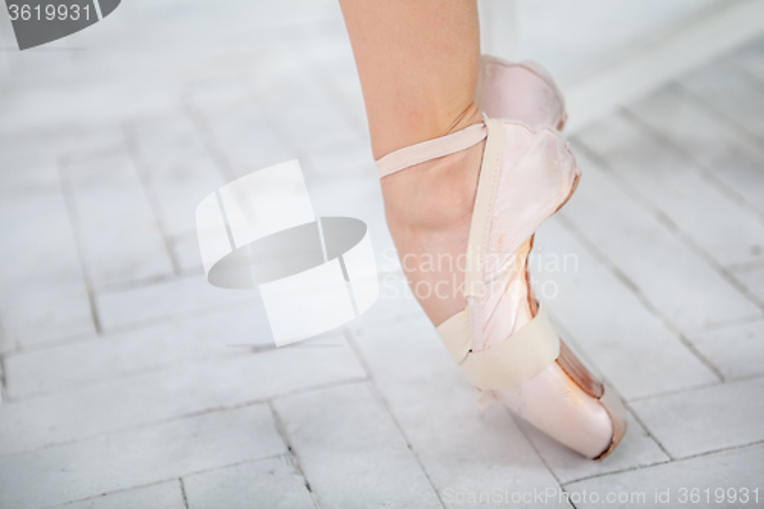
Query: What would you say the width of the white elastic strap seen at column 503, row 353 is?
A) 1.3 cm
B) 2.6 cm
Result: B
